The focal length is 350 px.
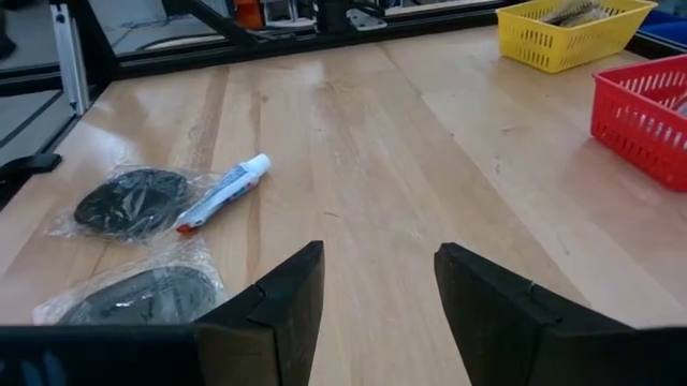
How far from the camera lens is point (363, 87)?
43.6 cm

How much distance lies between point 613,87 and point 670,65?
77mm

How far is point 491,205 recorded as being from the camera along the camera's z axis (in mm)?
262

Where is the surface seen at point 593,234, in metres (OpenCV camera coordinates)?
(0.169, 0.026, 0.234)

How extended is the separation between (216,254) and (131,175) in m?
0.131

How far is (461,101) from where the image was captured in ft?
1.275

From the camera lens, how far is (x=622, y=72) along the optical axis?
29.1 cm

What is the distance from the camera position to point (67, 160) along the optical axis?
14.22 inches

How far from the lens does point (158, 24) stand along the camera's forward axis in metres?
3.429

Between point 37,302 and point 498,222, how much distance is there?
0.317m

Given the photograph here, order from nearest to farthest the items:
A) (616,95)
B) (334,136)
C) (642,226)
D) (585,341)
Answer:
1. (585,341)
2. (642,226)
3. (616,95)
4. (334,136)

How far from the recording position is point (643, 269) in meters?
0.211

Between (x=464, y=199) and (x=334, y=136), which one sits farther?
(x=334, y=136)

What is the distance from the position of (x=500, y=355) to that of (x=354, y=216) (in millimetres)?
197

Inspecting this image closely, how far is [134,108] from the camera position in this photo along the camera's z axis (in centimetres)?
44.2

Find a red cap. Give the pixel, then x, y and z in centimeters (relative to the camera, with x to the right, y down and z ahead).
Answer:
[186, 227], at (-11.9, 2.4, 26.1)

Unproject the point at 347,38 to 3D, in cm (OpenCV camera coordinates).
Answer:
(0.5, -25.2, 55.3)

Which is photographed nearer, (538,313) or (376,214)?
(538,313)
